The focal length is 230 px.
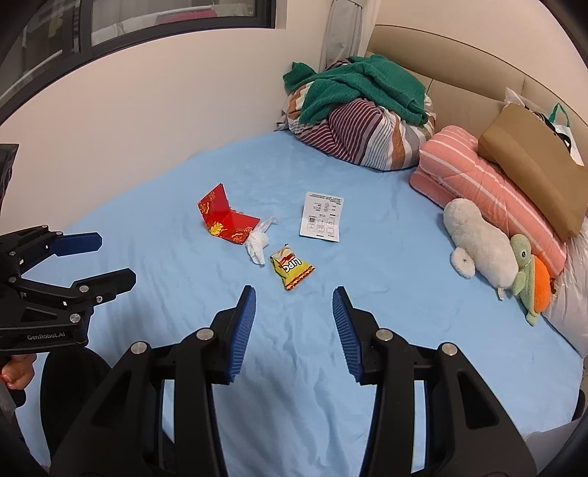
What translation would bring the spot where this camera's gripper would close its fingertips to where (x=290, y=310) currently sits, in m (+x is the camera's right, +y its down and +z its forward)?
(-0.006, 0.090, 0.245)

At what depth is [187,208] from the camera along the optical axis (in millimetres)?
551

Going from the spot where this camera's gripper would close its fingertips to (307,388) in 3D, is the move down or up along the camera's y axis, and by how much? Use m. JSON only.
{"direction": "down", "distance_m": 0.191}

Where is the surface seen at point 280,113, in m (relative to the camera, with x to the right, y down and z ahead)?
(-0.058, -0.556, 0.918)

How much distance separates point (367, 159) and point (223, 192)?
48.1cm

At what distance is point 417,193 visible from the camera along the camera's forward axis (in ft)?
2.096

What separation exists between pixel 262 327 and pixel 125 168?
2.286 ft

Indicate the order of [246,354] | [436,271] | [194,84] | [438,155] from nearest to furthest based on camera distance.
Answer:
[246,354], [436,271], [438,155], [194,84]

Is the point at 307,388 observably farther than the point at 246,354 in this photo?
No

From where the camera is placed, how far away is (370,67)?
619mm

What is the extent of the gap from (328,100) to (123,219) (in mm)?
746

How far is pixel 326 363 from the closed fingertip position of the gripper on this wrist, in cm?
24.8

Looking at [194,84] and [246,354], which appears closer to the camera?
[246,354]

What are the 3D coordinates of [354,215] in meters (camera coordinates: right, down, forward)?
(0.152, -0.053, 0.554)

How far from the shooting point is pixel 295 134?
0.877m

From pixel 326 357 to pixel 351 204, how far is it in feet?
1.303

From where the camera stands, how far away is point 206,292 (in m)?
0.388

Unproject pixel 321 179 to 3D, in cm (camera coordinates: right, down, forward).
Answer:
(8.2, -17.1, 66.1)

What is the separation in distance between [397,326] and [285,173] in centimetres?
52.7

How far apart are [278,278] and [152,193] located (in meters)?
0.499

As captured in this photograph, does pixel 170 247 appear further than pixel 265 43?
No

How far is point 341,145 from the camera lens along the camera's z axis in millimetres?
733

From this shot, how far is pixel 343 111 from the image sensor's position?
65.6 cm

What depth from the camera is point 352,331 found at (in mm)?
84

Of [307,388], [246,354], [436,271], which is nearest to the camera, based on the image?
[307,388]

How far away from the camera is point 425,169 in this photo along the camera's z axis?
0.571m

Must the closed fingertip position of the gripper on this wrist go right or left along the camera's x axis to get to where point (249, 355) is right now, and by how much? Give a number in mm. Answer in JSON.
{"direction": "left", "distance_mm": 71}
